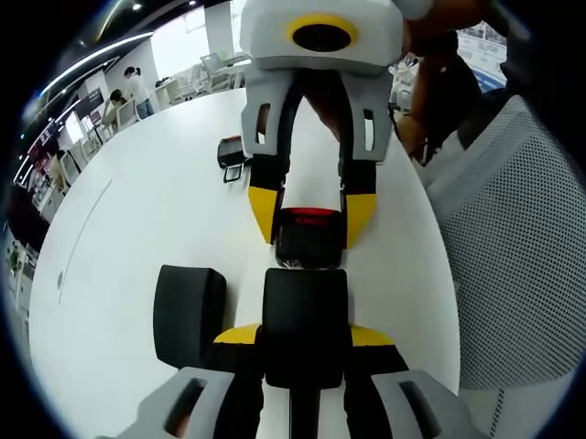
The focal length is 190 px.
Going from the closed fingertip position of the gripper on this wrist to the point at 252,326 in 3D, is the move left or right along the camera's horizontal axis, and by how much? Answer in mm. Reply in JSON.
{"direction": "left", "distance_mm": 31}

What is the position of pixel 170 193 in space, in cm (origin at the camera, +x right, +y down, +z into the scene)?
(-16.5, -5.2, 20.1)

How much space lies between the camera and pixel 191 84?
216.2 cm

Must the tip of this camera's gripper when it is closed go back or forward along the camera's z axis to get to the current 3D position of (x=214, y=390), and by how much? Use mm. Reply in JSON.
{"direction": "back", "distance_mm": 71}

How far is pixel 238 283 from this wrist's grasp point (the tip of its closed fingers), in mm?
62

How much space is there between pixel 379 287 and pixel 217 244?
140 mm

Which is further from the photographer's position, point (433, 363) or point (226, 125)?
point (226, 125)

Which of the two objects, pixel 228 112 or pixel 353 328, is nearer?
pixel 353 328

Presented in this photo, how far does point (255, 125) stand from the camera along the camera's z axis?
0.371 feet

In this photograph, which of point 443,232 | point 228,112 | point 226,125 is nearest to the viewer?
point 443,232

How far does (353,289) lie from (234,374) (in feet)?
0.34

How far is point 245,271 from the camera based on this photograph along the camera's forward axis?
14.7 centimetres

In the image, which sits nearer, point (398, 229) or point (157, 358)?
point (157, 358)

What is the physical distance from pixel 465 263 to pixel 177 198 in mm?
331

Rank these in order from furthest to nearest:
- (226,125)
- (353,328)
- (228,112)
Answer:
1. (228,112)
2. (226,125)
3. (353,328)

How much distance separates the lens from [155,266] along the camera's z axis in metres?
0.15

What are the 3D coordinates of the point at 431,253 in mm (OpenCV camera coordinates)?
(120, 18, 151)

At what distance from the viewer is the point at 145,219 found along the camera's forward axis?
0.18 meters

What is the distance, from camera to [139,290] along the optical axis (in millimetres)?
134

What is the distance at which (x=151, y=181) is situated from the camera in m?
0.22

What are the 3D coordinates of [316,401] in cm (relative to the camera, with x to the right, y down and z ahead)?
(0.8, 9.6, 8.1)

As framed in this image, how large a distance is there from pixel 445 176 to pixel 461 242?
0.275 feet

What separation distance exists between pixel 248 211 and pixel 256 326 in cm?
11.3

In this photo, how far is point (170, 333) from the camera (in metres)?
0.09

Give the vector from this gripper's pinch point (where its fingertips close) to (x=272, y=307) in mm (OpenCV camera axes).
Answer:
(-20, -17, -12)

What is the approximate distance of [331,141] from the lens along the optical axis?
0.807 ft

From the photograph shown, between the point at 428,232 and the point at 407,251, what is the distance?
3.7 centimetres
